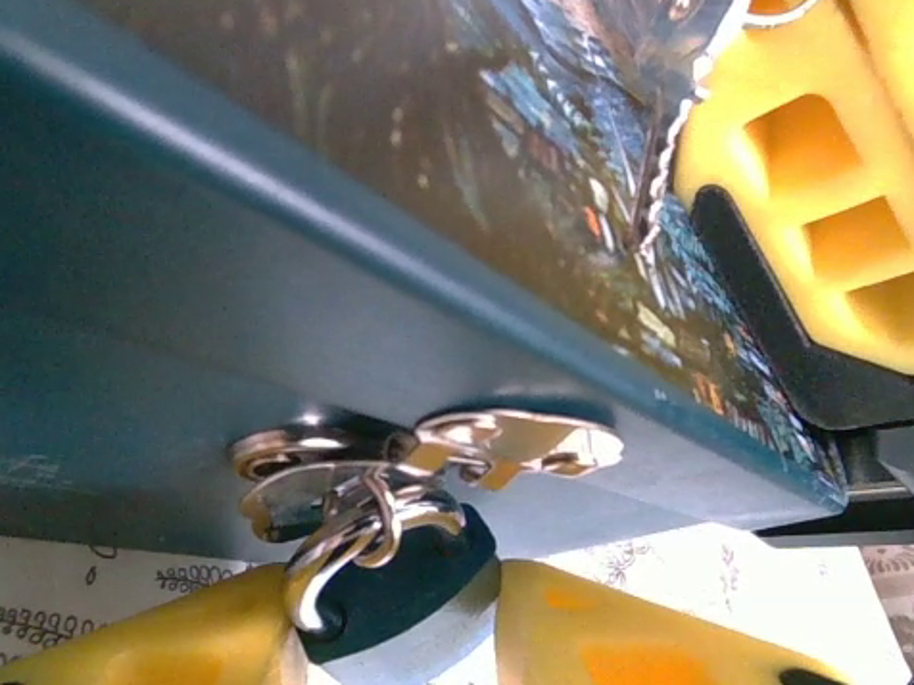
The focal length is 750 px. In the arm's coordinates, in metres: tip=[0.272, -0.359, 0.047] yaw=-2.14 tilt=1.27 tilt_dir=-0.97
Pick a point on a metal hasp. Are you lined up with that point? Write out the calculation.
Metal hasp: pixel (429, 453)
Spot straight below the gripper: (401, 595)
Gap right in the picture ~ -0.026 m (measured in the arm's xy plane; from this camera angle, the point appears right of the landing spot)
Gap up in the picture ~ 0.002 m
Picture right, in the arm's axes = (cos(yaw), sin(yaw)) = (cos(-2.14), sin(-2.14)) = (-0.539, -0.842)
Picture up, in the arm's axes = (-sin(yaw), cos(yaw)) = (0.842, -0.539)
Move = gap right * picture right + gap up * picture up = -0.026 * (-0.539, -0.842) + 0.002 * (0.842, -0.539) = (0.016, 0.021) m
New position = tip + move = (0.272, -0.359) + (0.016, 0.021) = (0.288, -0.338) m
Distance to move = sqrt(0.016**2 + 0.021**2) = 0.026 m
Lined up (within 0.02 m)? 0.026 >= 0.02, so no
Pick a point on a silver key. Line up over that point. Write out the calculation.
Silver key: pixel (686, 43)
Spot straight below the gripper: (401, 595)
Gap right in the picture ~ -0.021 m (measured in the arm's xy plane; from this camera angle, the point appears right of the landing spot)
Gap up in the picture ~ 0.039 m
Picture right, in the arm's axes = (cos(yaw), sin(yaw)) = (cos(-2.14), sin(-2.14)) = (-0.539, -0.842)
Picture up, in the arm's axes = (-sin(yaw), cos(yaw)) = (0.842, -0.539)
Move = gap right * picture right + gap up * picture up = -0.021 * (-0.539, -0.842) + 0.039 * (0.842, -0.539) = (0.044, -0.003) m
New position = tip + move = (0.272, -0.359) + (0.044, -0.003) = (0.316, -0.362) m
Distance to move = sqrt(0.044**2 + (-0.003)**2) = 0.044 m
Lined up before moving (within 0.02 m)? 0.044 >= 0.02, so no
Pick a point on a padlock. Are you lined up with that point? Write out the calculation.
Padlock: pixel (390, 605)
Spot straight below the gripper: (401, 595)
Gap right in the picture ~ -0.010 m
Gap up in the picture ~ -0.004 m
Picture right, in the arm's axes = (cos(yaw), sin(yaw)) = (cos(-2.14), sin(-2.14)) = (-0.539, -0.842)
Picture up, in the arm's axes = (-sin(yaw), cos(yaw)) = (0.842, -0.539)
Move = gap right * picture right + gap up * picture up = -0.010 * (-0.539, -0.842) + (-0.004) * (0.842, -0.539) = (0.002, 0.011) m
New position = tip + move = (0.272, -0.359) + (0.002, 0.011) = (0.274, -0.348) m
Distance to move = sqrt(0.002**2 + 0.011**2) = 0.011 m
Lined up (within 0.02 m)? 0.011 < 0.02, so yes
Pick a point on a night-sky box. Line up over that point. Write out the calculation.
Night-sky box: pixel (248, 148)
Spot straight below the gripper: (401, 595)
Gap right in the picture ~ -0.060 m
Gap up in the picture ~ 0.001 m
Picture right, in the arm's axes = (cos(yaw), sin(yaw)) = (cos(-2.14), sin(-2.14)) = (-0.539, -0.842)
Picture up, in the arm's axes = (-sin(yaw), cos(yaw)) = (0.842, -0.539)
Move = gap right * picture right + gap up * picture up = -0.060 * (-0.539, -0.842) + 0.001 * (0.842, -0.539) = (0.033, 0.050) m
New position = tip + move = (0.272, -0.359) + (0.033, 0.050) = (0.305, -0.309) m
Distance to move = sqrt(0.033**2 + 0.050**2) = 0.060 m
Lined up before moving (within 0.02 m)? 0.060 >= 0.02, so no
